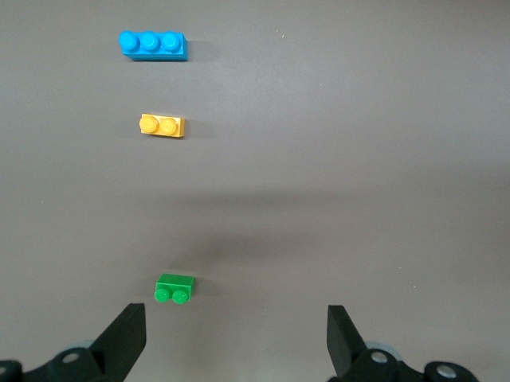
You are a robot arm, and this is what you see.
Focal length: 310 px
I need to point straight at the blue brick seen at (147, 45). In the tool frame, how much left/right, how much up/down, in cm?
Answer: left: 15.4 / up: 25.8
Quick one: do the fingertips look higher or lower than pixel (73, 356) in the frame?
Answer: higher
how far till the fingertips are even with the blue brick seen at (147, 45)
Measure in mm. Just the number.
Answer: 317
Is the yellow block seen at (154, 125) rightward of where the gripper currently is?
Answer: no
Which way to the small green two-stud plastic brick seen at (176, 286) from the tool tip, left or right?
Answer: left
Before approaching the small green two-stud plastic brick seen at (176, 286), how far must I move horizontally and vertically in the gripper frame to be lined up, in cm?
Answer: left: 13.6 / down: 13.8
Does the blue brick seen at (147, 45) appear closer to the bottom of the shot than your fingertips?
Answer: no
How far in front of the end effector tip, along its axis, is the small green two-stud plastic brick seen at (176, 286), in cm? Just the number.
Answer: 37.8
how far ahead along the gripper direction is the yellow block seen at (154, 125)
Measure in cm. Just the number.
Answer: 33.5
